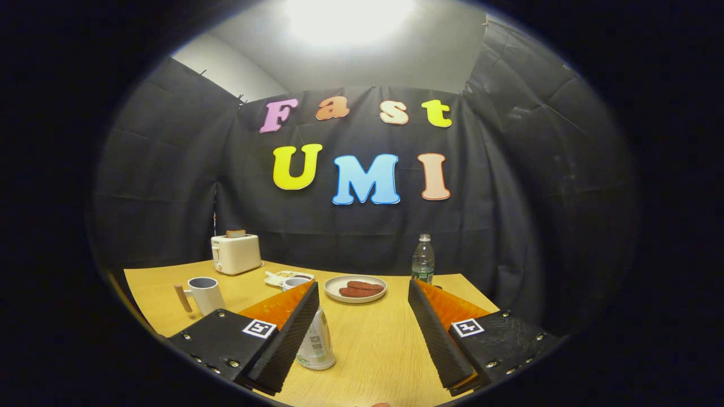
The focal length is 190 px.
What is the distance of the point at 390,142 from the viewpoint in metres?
0.976

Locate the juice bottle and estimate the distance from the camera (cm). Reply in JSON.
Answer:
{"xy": [317, 342], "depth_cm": 17.2}

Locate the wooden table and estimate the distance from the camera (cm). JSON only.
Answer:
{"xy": [373, 345], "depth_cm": 26.4}

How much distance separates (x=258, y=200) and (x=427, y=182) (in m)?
0.986

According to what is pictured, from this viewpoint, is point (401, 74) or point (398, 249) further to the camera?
point (401, 74)

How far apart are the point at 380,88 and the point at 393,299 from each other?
1.398m

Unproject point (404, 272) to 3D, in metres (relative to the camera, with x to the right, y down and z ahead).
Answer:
(0.200, 0.369, 0.901)

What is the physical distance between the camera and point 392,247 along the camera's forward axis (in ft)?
3.010

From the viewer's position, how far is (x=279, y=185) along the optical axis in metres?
0.998

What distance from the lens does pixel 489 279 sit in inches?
30.17

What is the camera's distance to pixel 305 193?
0.979 metres

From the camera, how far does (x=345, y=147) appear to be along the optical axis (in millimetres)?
990

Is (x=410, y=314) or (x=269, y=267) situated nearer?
(x=410, y=314)

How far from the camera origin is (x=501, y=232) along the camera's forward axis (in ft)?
2.454

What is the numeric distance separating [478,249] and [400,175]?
0.615m

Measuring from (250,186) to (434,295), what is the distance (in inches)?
47.89

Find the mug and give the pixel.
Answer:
(205, 294)

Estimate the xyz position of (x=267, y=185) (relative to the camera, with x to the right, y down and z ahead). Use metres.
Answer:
(-0.599, -0.174, 1.005)

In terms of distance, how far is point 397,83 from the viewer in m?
1.227

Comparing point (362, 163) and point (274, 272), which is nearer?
point (274, 272)
